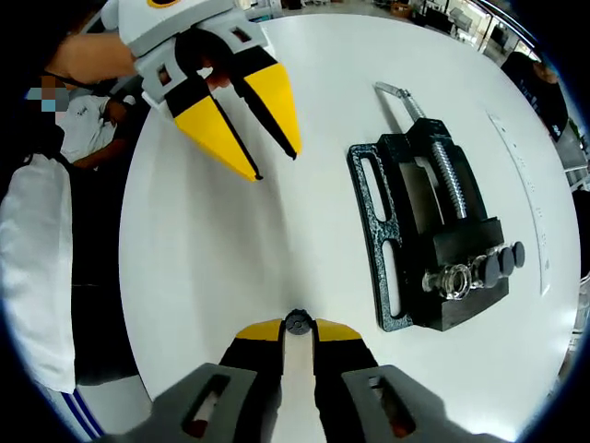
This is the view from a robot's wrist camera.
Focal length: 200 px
Point (157, 99) is how far from the camera? (in mm)
69 millimetres
How far into the scene is point (164, 255), counting from the camera? (in mm)
158 millimetres
how far point (157, 99) from point (164, 255)
(in mm)
142 millimetres
Point (271, 100): more than 40 millimetres from the lens or not? (Y/N)
Y
How far does point (214, 241) lie from the point of view of this shot? (in mm)
154 millimetres
What's the range from the camera to point (421, 222)? (in mm)
115 millimetres
In three-dimensional space, how far apart are point (277, 208) and point (214, 241)? (in mm)
61 millimetres
